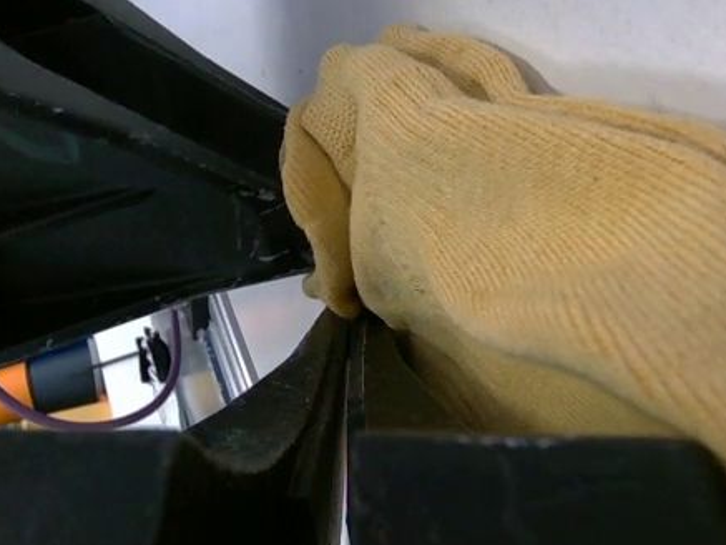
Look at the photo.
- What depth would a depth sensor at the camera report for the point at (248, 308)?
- 297 millimetres
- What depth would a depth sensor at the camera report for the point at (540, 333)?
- 70 millimetres
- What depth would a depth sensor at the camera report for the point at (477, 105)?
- 80 millimetres
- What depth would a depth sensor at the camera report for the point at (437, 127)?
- 84 millimetres
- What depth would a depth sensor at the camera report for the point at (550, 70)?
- 80 millimetres
